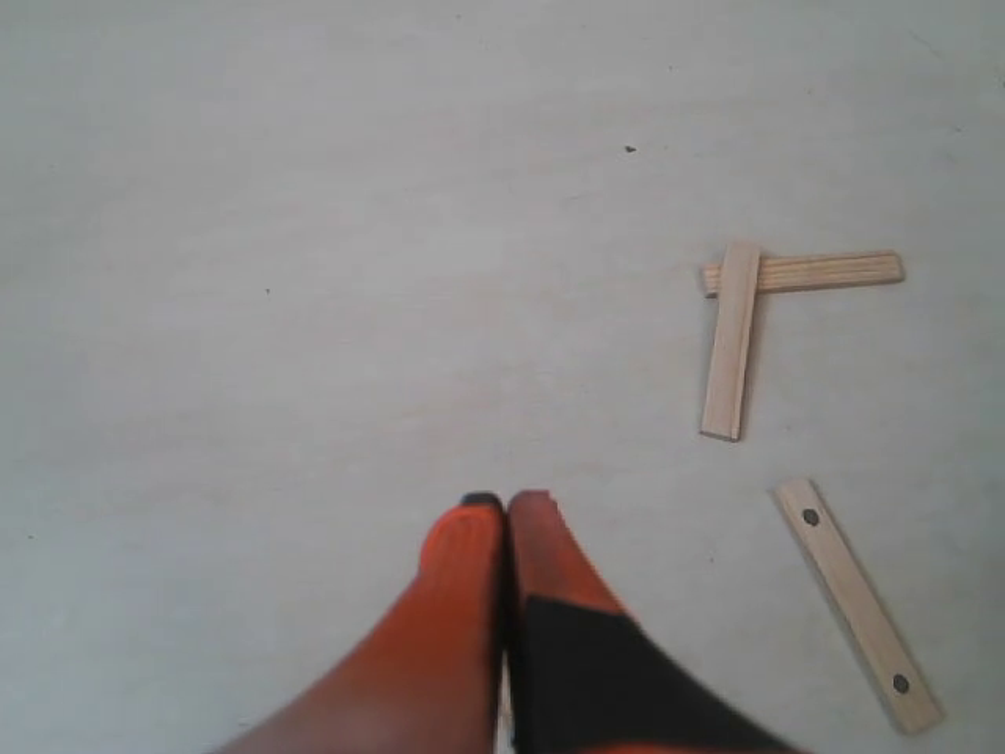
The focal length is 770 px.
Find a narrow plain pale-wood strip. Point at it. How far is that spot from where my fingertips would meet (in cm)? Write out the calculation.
Where the fingertips would meet: at (510, 548), depth: about 12.0 cm
Narrow plain pale-wood strip: at (913, 706), depth: about 33.2 cm
Ahead = object depth - fingertip depth = 33.2 - 12.0 = 21.2 cm
Right of the fingertips: about 17.4 cm
Down from the fingertips: about 12.3 cm
Total distance = sqrt(ahead^2 + right^2 + down^2) = sqrt(21.2^2 + 17.4^2 + 12.3^2) = 30.1 cm
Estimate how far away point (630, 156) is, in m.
0.461
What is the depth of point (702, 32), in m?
0.513
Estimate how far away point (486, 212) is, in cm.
43.4
